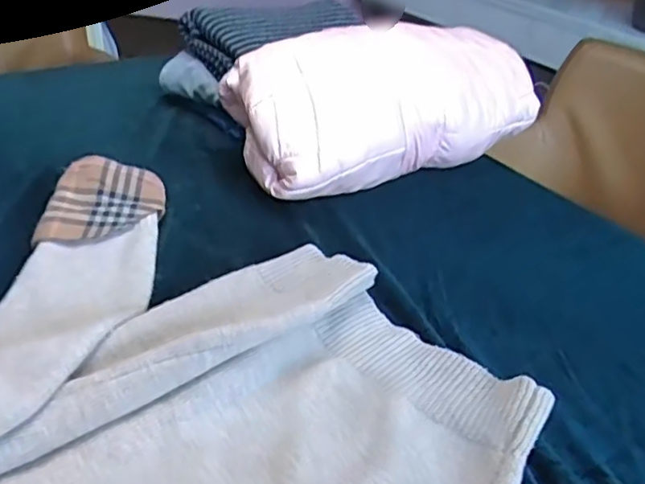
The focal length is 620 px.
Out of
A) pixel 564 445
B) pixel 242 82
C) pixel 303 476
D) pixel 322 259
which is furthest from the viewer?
pixel 242 82

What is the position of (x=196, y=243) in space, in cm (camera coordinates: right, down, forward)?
(-13.0, 0.1, 64.2)

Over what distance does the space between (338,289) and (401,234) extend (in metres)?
0.191

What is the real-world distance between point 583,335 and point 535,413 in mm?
165

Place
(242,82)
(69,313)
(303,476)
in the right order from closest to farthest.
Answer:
1. (303,476)
2. (69,313)
3. (242,82)

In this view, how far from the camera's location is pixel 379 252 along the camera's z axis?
660 mm

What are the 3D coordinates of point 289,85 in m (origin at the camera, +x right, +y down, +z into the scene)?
(-0.037, -0.173, 0.684)

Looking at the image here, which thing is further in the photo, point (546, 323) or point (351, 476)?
point (546, 323)

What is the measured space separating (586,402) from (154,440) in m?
0.345

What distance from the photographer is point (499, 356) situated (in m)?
0.543

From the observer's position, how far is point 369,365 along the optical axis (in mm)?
492

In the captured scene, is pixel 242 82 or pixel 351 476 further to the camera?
pixel 242 82

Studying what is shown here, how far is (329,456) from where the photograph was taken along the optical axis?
1.347 ft

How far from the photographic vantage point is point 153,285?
1.863ft

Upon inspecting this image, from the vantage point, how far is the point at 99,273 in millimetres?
573

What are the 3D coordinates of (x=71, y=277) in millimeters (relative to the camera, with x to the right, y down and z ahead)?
(-228, 33, 565)

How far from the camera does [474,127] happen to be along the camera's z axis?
2.717 ft

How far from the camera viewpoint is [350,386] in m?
0.470

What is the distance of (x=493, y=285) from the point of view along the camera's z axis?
602 mm

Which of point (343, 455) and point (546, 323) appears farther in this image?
point (546, 323)

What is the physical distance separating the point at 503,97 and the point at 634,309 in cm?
36.7

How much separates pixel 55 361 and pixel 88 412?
4.8 centimetres

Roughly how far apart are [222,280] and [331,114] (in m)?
0.244
